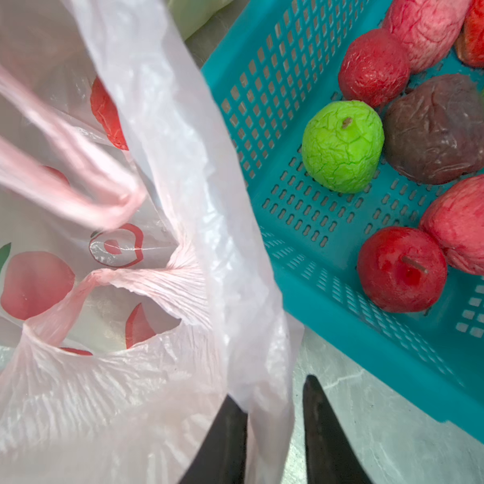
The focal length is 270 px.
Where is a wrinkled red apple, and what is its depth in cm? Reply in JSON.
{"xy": [403, 266], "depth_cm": 19.6}
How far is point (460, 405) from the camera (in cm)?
13.0
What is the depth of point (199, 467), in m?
0.060
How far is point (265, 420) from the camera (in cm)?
7.8
